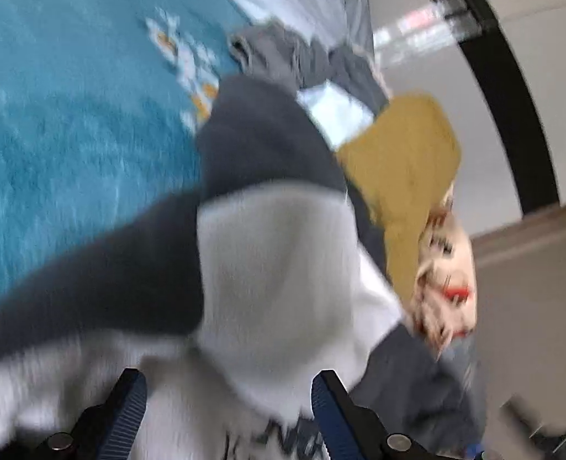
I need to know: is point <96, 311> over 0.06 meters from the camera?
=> Yes
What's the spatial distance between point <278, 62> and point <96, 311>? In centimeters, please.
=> 32.2 centimeters
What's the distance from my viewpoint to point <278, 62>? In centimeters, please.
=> 33.9 centimeters
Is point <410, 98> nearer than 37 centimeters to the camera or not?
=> No
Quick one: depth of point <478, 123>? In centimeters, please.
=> 143.1 centimeters
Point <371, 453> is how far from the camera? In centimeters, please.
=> 6.9 centimeters
